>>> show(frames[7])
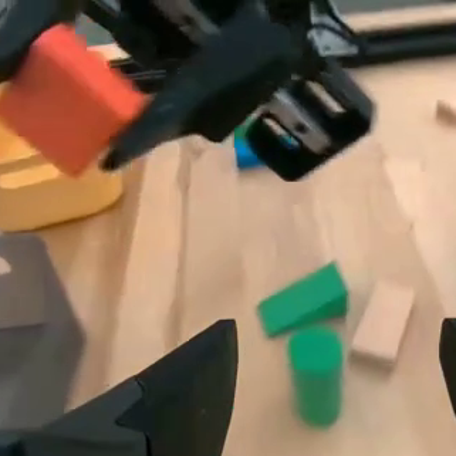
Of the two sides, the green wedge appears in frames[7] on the right.
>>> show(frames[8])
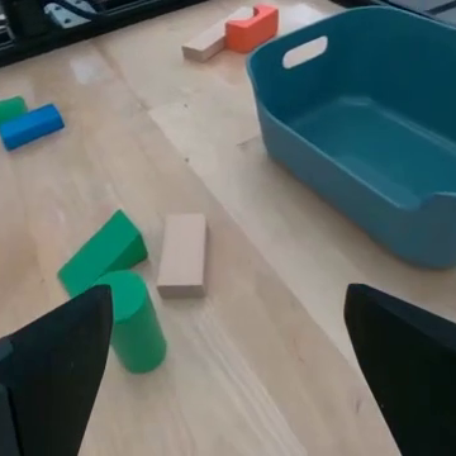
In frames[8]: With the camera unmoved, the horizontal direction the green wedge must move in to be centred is right.
